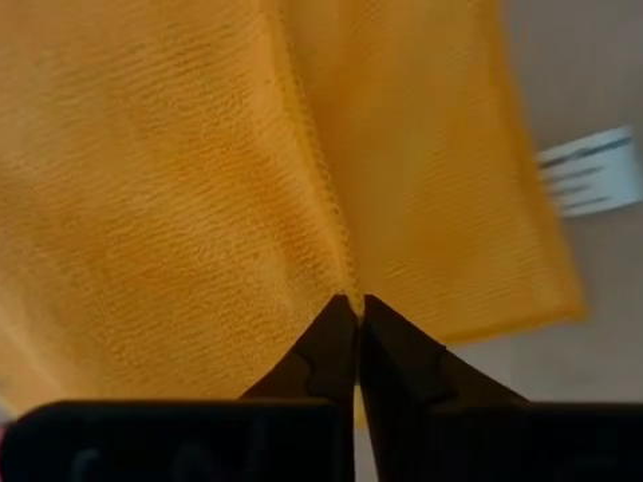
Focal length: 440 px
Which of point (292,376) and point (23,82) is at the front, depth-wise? point (292,376)
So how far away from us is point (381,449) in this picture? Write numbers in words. eighty millimetres
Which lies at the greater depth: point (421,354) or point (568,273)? point (568,273)
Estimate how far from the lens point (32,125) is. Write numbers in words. one hundred thirty-six millimetres
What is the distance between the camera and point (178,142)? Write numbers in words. one hundred thirty-four millimetres
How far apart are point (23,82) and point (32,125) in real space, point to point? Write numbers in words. thirteen millimetres
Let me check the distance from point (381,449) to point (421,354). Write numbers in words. twenty-two millimetres
